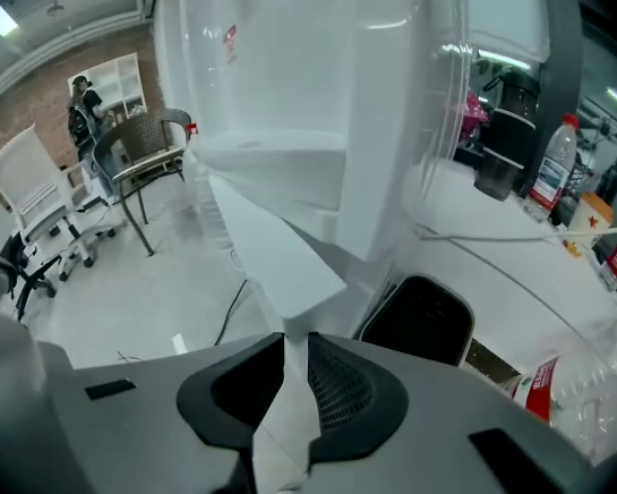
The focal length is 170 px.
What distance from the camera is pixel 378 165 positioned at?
0.235 ft

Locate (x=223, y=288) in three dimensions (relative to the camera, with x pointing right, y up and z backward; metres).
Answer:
(-0.291, -0.142, -0.543)

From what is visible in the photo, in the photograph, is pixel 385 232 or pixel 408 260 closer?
pixel 385 232

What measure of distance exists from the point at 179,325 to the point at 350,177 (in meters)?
0.626

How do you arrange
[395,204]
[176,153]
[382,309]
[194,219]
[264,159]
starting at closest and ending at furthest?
[395,204]
[264,159]
[382,309]
[176,153]
[194,219]

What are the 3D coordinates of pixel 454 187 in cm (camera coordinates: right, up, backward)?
(33.4, 13.6, -31.6)

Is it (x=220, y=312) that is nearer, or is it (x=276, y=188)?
(x=276, y=188)

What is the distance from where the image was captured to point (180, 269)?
610mm

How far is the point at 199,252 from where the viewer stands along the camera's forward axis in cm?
68.0

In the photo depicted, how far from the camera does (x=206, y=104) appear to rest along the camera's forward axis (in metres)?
0.176

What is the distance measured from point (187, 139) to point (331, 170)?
0.991 meters

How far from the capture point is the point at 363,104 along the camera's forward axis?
0.196 ft

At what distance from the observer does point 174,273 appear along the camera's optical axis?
0.591 m

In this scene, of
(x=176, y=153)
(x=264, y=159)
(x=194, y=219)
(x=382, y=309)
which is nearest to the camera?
(x=264, y=159)

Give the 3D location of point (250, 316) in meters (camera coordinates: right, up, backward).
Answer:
(-0.169, -0.205, -0.468)

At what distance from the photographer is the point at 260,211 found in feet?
0.462

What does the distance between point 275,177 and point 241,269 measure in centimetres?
55.7

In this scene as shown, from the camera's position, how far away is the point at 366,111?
2.40 inches

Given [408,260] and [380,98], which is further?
[408,260]

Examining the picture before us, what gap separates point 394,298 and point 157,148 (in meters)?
1.314

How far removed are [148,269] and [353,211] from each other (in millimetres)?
915

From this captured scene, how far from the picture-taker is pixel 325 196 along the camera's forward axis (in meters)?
0.097

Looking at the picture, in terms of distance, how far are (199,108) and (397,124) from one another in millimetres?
267
